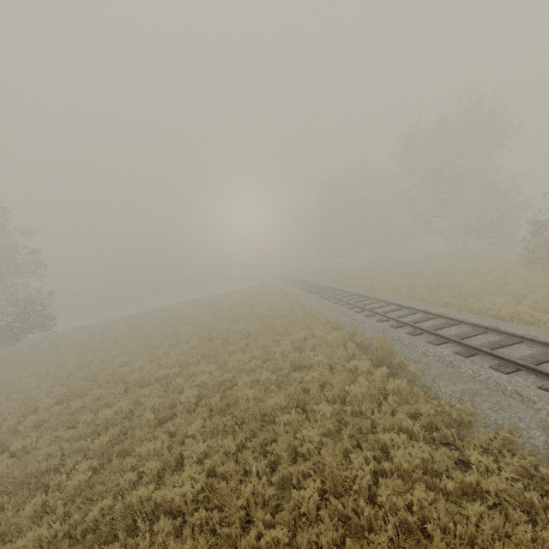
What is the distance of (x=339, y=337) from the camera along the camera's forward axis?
1248 cm

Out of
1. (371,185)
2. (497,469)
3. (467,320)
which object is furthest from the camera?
(371,185)

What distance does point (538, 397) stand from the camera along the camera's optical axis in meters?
5.97

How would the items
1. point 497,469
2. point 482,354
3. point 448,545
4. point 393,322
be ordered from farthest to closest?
point 393,322 → point 482,354 → point 497,469 → point 448,545

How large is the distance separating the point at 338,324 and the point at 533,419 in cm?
895

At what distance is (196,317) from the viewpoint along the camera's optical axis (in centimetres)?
2458

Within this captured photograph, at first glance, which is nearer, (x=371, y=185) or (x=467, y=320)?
(x=467, y=320)

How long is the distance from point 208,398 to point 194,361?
455 cm

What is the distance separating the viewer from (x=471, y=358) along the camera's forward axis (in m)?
8.09

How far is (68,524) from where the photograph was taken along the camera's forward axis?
19.4ft

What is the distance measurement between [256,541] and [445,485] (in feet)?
11.4

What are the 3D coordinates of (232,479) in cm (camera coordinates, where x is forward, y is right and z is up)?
(576, -89, -431)

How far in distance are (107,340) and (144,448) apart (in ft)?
68.4

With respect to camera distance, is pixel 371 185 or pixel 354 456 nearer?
pixel 354 456

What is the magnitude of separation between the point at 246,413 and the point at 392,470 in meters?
4.43

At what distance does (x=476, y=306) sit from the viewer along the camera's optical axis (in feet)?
43.0

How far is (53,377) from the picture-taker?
601 inches

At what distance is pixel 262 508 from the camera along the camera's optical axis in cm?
540

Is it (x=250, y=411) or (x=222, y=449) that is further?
(x=250, y=411)

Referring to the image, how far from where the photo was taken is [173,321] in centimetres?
2548

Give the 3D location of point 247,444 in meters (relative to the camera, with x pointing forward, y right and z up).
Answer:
(6.95, -0.68, -4.31)
